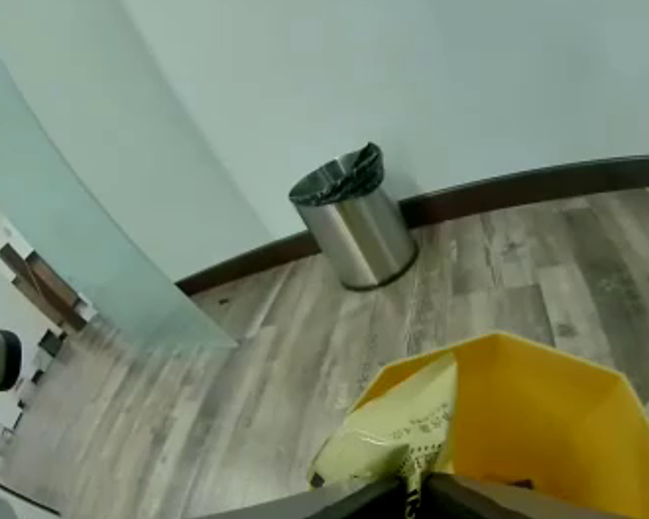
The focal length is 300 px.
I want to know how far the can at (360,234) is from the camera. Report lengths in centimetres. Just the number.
70.1

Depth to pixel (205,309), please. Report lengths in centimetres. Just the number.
125.8

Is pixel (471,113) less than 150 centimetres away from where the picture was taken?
Yes

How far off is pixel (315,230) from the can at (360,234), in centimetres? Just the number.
11.5

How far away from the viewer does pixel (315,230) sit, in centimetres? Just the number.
74.8

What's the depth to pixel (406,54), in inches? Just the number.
25.6

